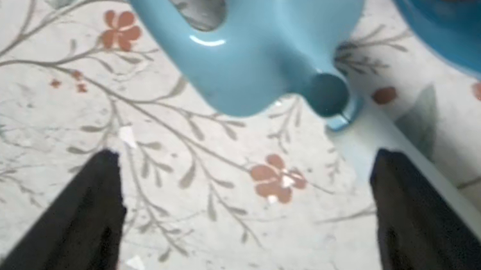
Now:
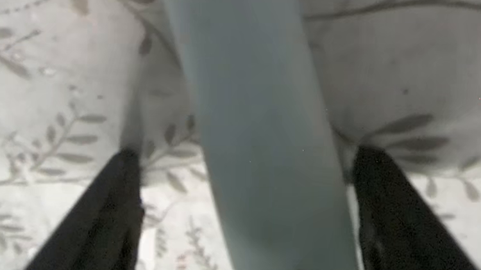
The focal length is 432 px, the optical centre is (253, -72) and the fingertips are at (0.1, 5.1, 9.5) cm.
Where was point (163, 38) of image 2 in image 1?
[253, 233]
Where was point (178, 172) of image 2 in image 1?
out of view
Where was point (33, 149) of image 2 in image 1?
out of view
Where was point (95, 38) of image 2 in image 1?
[220, 234]
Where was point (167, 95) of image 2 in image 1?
[257, 266]
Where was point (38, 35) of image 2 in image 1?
[193, 232]
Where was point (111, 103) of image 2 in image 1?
out of view
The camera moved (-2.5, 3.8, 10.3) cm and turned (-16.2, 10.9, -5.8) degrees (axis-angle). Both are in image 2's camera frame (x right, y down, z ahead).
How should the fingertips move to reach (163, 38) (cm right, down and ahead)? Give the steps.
Match in image 1: (253, 233)
Lens distortion: small, but non-square pixels can throw off triangulation
Estimated depth ≈ 8.4 cm
Right of the camera = (x - centre x) * depth / focal length = (163 - 253) * 8.4 / 432 = -1.8 cm
Down from the camera = (y - centre y) * depth / focal length = (38 - (-72)) * 8.4 / 432 = 2.1 cm
From the fingertips = (right, down, depth) - fingertips = (-1.8, 2.1, 8.4) - (0.1, 5.1, 9.5) = (-1.9, -3.0, -1.1) cm
Between the fingers? no
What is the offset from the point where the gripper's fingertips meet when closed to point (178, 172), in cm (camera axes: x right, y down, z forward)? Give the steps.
Match in image 1: out of view, so can't triangulate
Estimated depth ≈ 9.9 cm
Right of the camera ≈ -1.7 cm
Down from the camera ≈ 5.2 cm
From the fingertips = (right, down, depth) - fingertips = (-1.7, 5.2, 9.9) - (0.1, 5.1, 9.5) = (-1.8, 0.1, 0.4) cm
Between the fingers? yes
